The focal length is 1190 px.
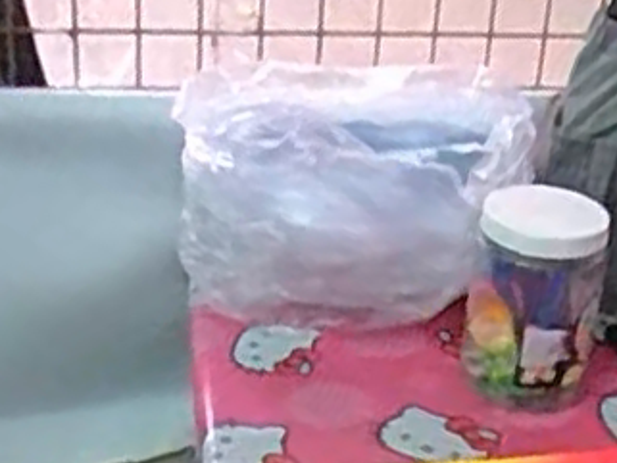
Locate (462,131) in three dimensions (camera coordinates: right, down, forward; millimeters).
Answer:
(136, -88, 1042)

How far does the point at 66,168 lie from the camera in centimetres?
110.9

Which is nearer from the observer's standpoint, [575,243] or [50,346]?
[575,243]

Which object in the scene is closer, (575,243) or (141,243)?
(575,243)

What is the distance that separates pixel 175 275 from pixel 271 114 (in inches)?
11.08

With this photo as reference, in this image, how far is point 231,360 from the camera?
973 millimetres

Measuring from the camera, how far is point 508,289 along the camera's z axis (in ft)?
3.13

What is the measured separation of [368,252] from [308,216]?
0.07 metres

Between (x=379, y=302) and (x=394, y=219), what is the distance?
0.233ft

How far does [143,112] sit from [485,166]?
321mm

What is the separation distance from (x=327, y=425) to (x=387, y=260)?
14.4 centimetres

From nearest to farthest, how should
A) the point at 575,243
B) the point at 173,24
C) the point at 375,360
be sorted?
1. the point at 575,243
2. the point at 375,360
3. the point at 173,24

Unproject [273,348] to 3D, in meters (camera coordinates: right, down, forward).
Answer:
(-0.029, 0.098, 0.993)

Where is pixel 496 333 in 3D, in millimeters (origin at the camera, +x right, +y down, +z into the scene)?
(148, 80, 926)

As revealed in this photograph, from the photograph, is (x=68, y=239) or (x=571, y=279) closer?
(x=571, y=279)

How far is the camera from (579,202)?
0.93 m

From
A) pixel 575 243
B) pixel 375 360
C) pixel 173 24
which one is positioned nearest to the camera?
pixel 575 243

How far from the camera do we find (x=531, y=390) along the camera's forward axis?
0.94 m

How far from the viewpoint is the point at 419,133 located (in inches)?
41.30

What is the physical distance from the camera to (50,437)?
118.8 centimetres

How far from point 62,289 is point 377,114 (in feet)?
1.16

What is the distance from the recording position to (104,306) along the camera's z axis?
1157 millimetres

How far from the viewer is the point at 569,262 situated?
0.86 metres
